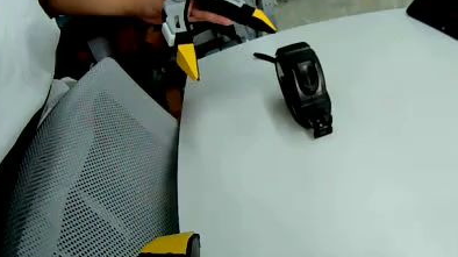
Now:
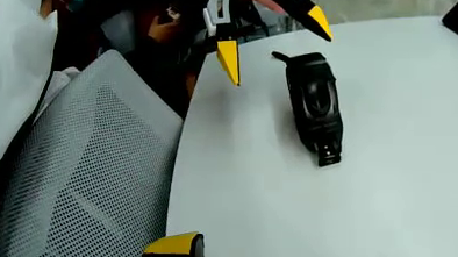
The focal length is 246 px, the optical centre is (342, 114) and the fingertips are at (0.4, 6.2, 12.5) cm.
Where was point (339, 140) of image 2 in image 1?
[329, 113]
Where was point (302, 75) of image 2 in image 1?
[291, 60]
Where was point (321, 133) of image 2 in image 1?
[312, 109]
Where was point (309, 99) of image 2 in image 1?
[301, 78]
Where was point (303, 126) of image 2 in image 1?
[297, 104]
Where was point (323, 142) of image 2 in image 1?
[315, 117]
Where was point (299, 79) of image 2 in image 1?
[289, 64]
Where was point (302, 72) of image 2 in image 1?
[291, 58]
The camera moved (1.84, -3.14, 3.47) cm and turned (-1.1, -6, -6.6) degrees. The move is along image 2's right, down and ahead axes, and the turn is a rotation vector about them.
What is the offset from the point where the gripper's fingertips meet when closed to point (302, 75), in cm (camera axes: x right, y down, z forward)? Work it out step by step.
Match in image 1: (291, 60)
Lens distortion: small
With the camera's turn undone = (291, 60) rotated by (1.1, 6, 6.6) degrees = (324, 52)
Parallax in y = 52 - 75 = -23 px
Pixels from centre = 52 - 114 = -62 px
Depth = (focal length * move down - pixels from centre * move ahead) / parallax = (246 * (-3.14) - (-62) * 3.47) / (-23) = (-772.44 - (-215.14)) / (-23) = -557.3 / (-23) = 24.2 cm
Right of the camera ~ -4.0 cm
Down from the camera ~ -4.0 cm
From the fingertips = (right, down, depth) - fingertips = (-4.0, -4.0, 24.2) - (0.4, 6.2, 12.5) = (-4.4, -10.2, 11.7) cm
Would closing now pinch that exact spot? no
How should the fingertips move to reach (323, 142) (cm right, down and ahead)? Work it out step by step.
Match in image 1: (315, 117)
Lens distortion: small
With the camera's turn undone = (315, 117) rotated by (1.1, 6, 6.6) degrees = (341, 111)
Parallax in y = 111 - 142 = -31 px
Pixels from centre = 111 - 114 = -3 px
Depth = (focal length * move down - pixels from centre * move ahead) / parallax = (246 * (-3.14) - (-3) * 3.47) / (-31) = (-772.44 - (-10.41)) / (-31) = -762.03 / (-31) = 24.6 cm
Right of the camera = (x - centre x) * depth / focal length = (323 - 342) * 24.6 / 246 = -1.9 cm
Down from the camera = (y - centre y) * depth / focal length = (142 - 114) * 24.6 / 246 = 2.8 cm
From the fingertips = (right, down, depth) - fingertips = (-1.9, 2.8, 24.6) - (0.4, 6.2, 12.5) = (-2.3, -3.4, 12.1) cm
Would closing now pinch that exact spot? no
